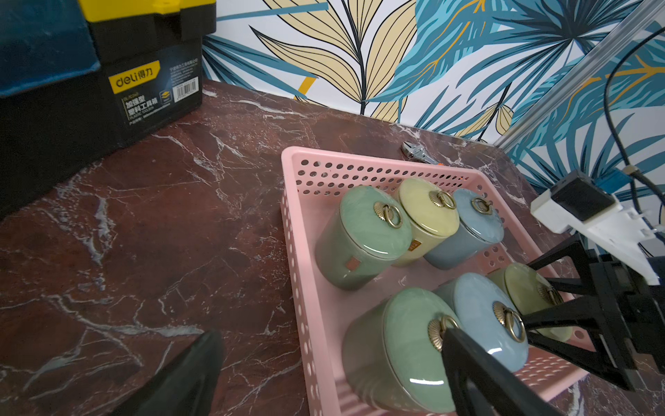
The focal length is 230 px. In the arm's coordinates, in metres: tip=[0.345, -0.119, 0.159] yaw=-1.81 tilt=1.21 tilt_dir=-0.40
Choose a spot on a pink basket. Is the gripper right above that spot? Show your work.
Pink basket: pixel (322, 174)
Spot straight below the gripper: (265, 380)
Error right in the image ≈ 0.024 m
Error up in the image ≈ 0.190 m
Image right, in the arm's axes = (cos(yaw), sin(yaw)) = (cos(-1.81), sin(-1.81)) = (-0.237, -0.972)
Image up, in the arm's axes = (-sin(yaw), cos(yaw)) = (0.972, -0.237)
Move = error right × image right + error up × image up = 0.024 × (-0.237, -0.972) + 0.190 × (0.972, -0.237) = (0.179, -0.068) m
Target = tip + move = (0.345, -0.119) + (0.179, -0.068) = (0.524, -0.187) m
Distance to move = √(0.179² + (-0.068)²) = 0.191 m
Lined up (within 0.02 m)? 0.191 ≥ 0.02, so no
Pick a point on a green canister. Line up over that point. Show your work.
Green canister: pixel (365, 237)
Spot straight below the gripper: (265, 380)
Error right in the image ≈ 0.055 m
Error up in the image ≈ 0.093 m
Image right, in the arm's axes = (cos(yaw), sin(yaw)) = (cos(-1.81), sin(-1.81)) = (-0.237, -0.972)
Image up, in the arm's axes = (-sin(yaw), cos(yaw)) = (0.972, -0.237)
Move = error right × image right + error up × image up = 0.055 × (-0.237, -0.972) + 0.093 × (0.972, -0.237) = (0.077, -0.076) m
Target = tip + move = (0.345, -0.119) + (0.077, -0.076) = (0.422, -0.195) m
Distance to move = √(0.077² + (-0.076)²) = 0.108 m
Lined up before the move (within 0.02 m)? 0.108 ≥ 0.02, so no
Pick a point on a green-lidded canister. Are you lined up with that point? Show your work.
Green-lidded canister: pixel (532, 293)
Spot straight below the gripper: (265, 380)
Error right in the image ≈ 0.248 m
Error up in the image ≈ 0.070 m
Image right, in the arm's axes = (cos(yaw), sin(yaw)) = (cos(-1.81), sin(-1.81)) = (-0.237, -0.972)
Image up, in the arm's axes = (-sin(yaw), cos(yaw)) = (0.972, -0.237)
Move = error right × image right + error up × image up = 0.248 × (-0.237, -0.972) + 0.070 × (0.972, -0.237) = (0.009, -0.258) m
Target = tip + move = (0.345, -0.119) + (0.009, -0.258) = (0.354, -0.377) m
Distance to move = √(0.009² + (-0.258)²) = 0.258 m
Lined up (within 0.02 m)? 0.258 ≥ 0.02, so no
